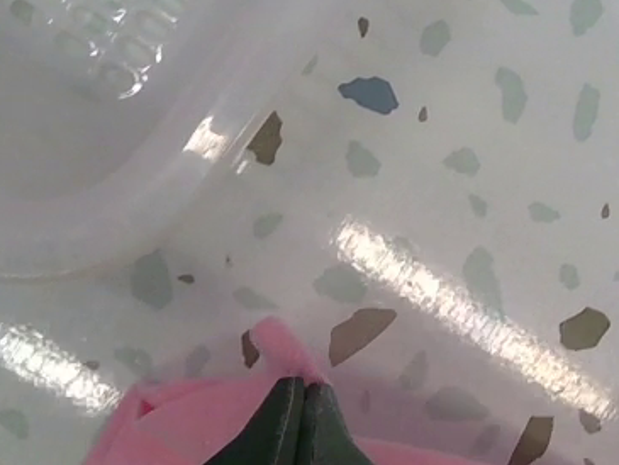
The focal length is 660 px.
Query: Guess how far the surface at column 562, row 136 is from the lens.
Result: 0.225 m
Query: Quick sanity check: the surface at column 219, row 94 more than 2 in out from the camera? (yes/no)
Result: Yes
